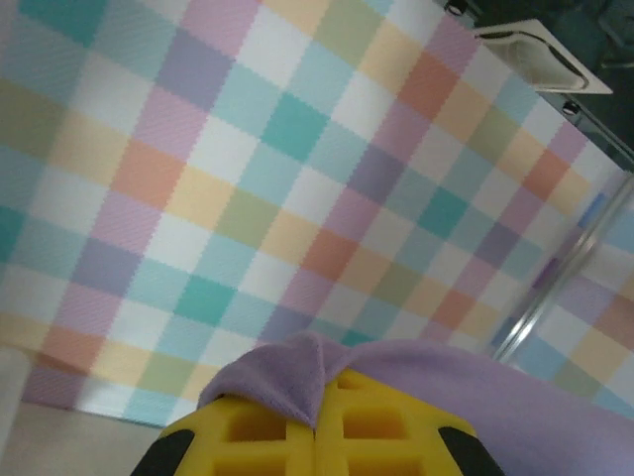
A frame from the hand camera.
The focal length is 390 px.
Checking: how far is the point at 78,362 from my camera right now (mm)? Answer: 689 mm
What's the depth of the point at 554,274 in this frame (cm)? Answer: 93 cm
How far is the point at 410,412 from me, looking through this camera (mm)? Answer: 68 mm
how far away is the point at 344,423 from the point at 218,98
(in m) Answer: 0.59 m
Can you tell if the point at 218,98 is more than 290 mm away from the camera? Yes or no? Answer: Yes
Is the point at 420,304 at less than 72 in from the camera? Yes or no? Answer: Yes
